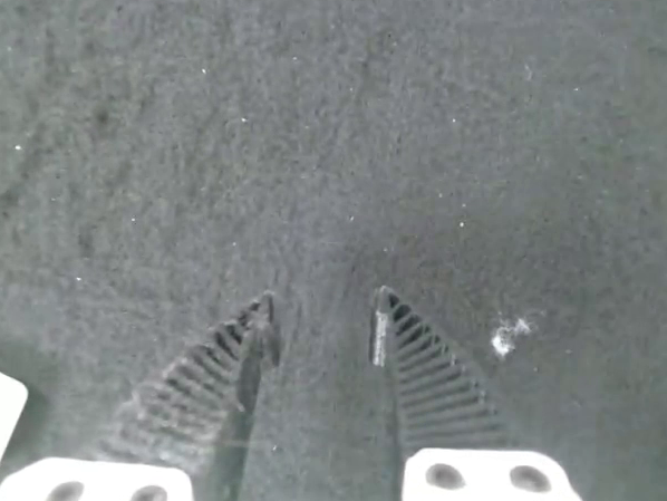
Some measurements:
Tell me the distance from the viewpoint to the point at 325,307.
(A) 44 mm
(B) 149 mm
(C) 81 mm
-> B
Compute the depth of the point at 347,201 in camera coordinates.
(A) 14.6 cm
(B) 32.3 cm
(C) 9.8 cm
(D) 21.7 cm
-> A
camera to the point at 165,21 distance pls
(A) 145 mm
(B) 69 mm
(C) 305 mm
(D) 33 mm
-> A
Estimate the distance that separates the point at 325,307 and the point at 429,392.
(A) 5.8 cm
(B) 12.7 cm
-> A
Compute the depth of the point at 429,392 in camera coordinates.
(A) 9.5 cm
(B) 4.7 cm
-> A
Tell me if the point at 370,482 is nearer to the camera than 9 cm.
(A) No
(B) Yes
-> A
